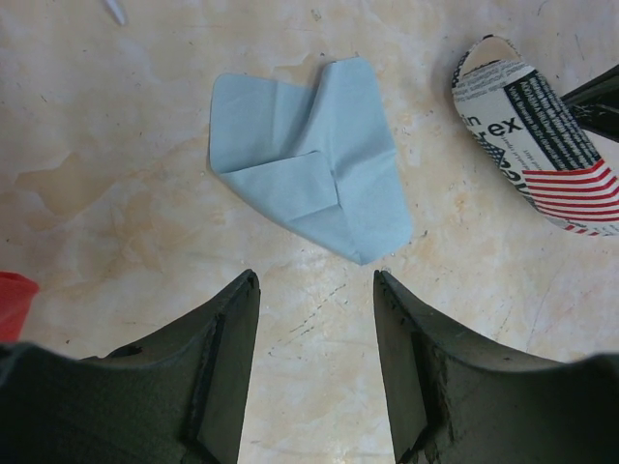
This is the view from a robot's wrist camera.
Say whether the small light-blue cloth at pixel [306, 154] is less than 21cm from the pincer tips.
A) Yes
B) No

A) Yes

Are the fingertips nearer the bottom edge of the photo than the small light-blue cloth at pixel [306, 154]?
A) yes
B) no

A) yes

